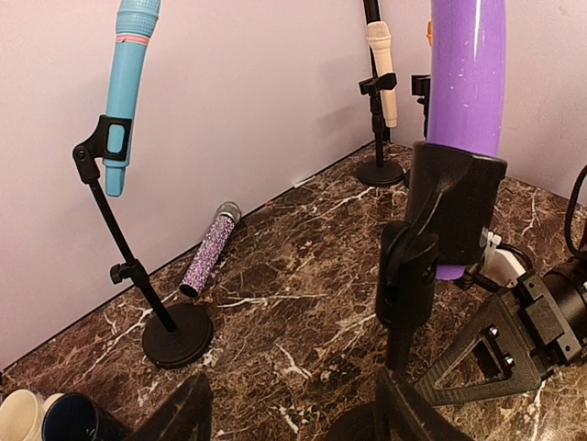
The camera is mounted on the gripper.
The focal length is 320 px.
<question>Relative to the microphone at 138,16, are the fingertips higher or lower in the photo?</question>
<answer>In the photo, the fingertips appear lower than the microphone at 138,16.</answer>
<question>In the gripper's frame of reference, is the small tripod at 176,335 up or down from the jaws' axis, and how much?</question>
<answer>Move the gripper 229 millimetres down.</answer>
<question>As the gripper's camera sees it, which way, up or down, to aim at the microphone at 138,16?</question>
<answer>Up, in the image.</answer>
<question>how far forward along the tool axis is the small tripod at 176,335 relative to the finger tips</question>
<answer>248 millimetres along the approach axis.</answer>
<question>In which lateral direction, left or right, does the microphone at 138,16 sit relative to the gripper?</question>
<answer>Confirmed: left.</answer>
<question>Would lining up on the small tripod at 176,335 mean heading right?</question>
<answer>no</answer>
